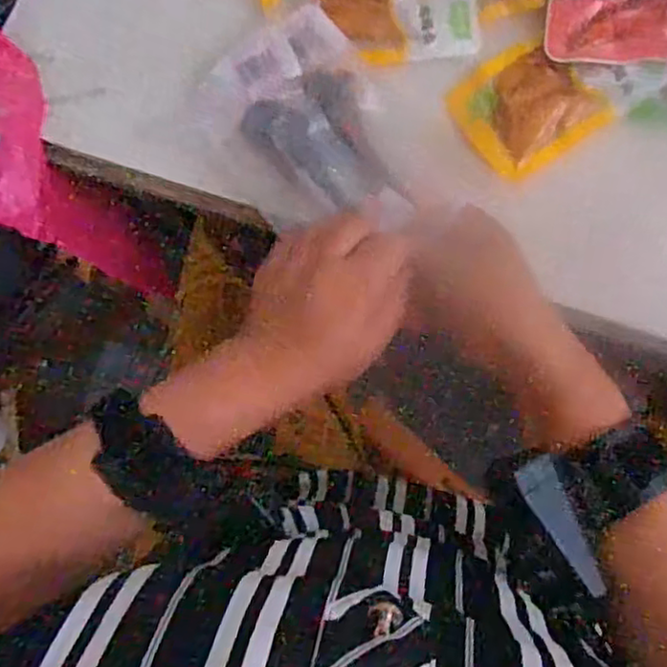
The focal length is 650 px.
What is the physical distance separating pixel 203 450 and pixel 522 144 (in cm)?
26.7

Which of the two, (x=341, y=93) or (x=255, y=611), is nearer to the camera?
(x=255, y=611)

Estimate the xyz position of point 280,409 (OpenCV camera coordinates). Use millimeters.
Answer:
(-25, 38, 334)

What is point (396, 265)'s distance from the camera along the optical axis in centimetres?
34.6

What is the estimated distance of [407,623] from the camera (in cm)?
22.8

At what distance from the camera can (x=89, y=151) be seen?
1.435ft

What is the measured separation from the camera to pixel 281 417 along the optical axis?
33.2 cm

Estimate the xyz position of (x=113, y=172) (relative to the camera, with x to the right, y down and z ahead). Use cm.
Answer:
(-13.9, -10.4, 44.0)

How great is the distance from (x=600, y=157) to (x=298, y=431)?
0.259m

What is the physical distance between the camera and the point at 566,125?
0.406 m

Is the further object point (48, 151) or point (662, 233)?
point (48, 151)

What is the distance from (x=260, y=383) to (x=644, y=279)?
249 mm

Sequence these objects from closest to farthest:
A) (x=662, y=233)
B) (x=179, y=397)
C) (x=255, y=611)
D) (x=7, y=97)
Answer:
(x=255, y=611), (x=179, y=397), (x=662, y=233), (x=7, y=97)

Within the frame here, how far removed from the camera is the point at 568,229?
0.398 meters

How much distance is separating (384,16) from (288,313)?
0.224 meters

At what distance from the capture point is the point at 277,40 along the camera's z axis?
16.30 inches

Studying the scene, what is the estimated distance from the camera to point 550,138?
40.6 cm

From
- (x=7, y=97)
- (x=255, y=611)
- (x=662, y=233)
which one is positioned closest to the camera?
(x=255, y=611)

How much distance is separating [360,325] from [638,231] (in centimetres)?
20.0

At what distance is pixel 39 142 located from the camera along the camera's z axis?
0.443m

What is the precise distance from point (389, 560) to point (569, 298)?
0.673 feet

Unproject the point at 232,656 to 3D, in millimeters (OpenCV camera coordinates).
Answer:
(-29, 96, 200)
